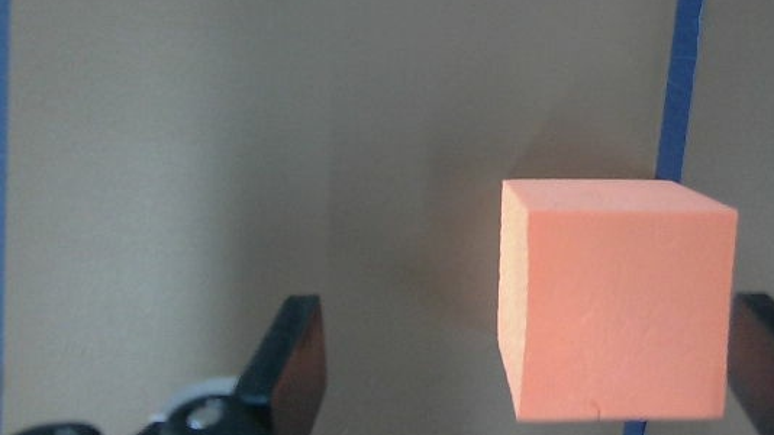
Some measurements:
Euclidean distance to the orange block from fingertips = 4 centimetres
